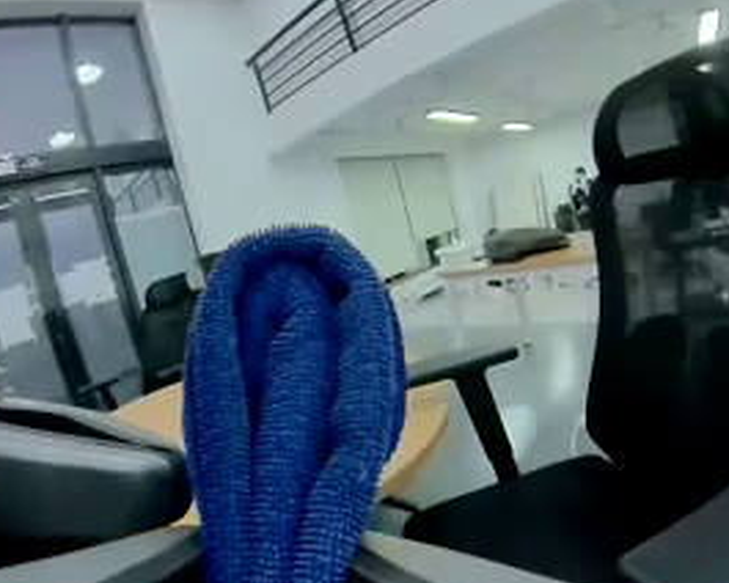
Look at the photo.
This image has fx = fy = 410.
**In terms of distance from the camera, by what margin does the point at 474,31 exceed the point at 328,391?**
roughly 312 centimetres

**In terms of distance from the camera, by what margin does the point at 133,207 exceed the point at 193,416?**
roughly 401 centimetres

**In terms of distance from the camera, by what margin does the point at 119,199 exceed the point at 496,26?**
roughly 88 centimetres

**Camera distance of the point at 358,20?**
roughly 394 centimetres

